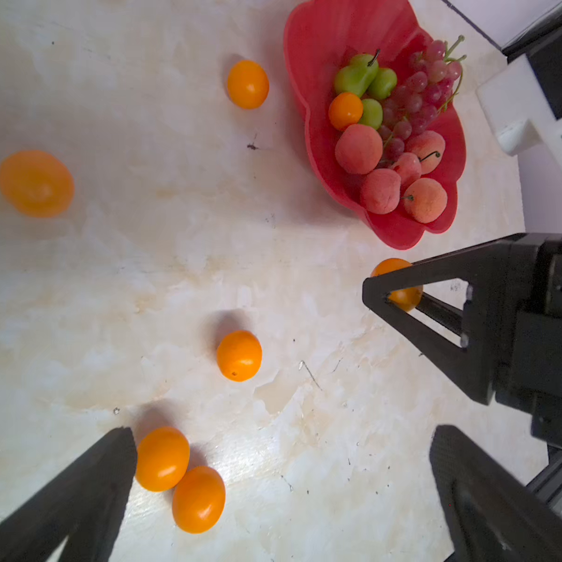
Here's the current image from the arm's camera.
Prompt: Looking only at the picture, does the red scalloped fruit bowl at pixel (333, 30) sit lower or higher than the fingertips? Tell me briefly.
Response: The red scalloped fruit bowl at pixel (333, 30) is higher in the picture.

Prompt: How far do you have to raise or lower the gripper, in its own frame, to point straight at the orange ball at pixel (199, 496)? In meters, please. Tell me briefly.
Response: Move the gripper 0.115 meters down.

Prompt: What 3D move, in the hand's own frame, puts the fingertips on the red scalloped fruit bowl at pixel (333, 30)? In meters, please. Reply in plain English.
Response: Roughly 0.056 meters to the right, 0.144 meters up and 0.305 meters forward.

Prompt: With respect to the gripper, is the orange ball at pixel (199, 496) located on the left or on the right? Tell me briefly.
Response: Left!

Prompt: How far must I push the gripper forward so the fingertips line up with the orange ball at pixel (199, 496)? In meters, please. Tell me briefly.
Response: 0.052 meters or so.

